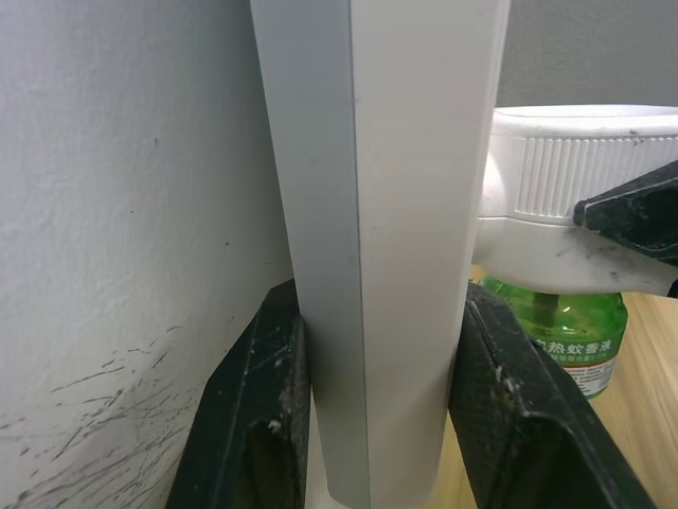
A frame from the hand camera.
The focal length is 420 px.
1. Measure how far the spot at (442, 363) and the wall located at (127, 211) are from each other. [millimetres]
62
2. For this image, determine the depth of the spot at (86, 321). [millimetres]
72
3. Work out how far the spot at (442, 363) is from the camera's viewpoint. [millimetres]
73
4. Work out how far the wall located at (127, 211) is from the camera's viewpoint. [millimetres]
75
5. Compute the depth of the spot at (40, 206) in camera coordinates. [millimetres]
63
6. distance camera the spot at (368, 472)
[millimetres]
88
